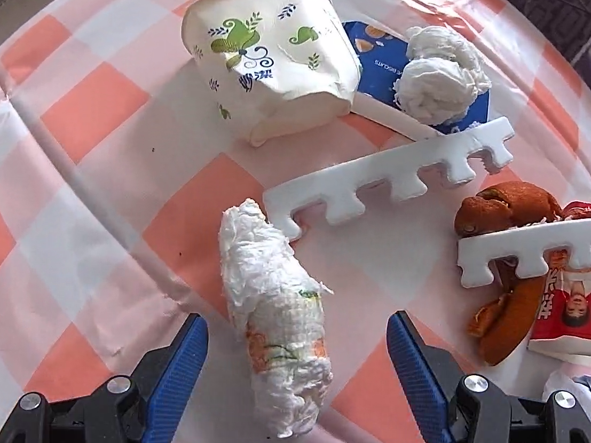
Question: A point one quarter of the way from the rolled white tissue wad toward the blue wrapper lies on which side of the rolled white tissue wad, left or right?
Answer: Right.

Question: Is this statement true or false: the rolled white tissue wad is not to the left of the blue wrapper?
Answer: False.

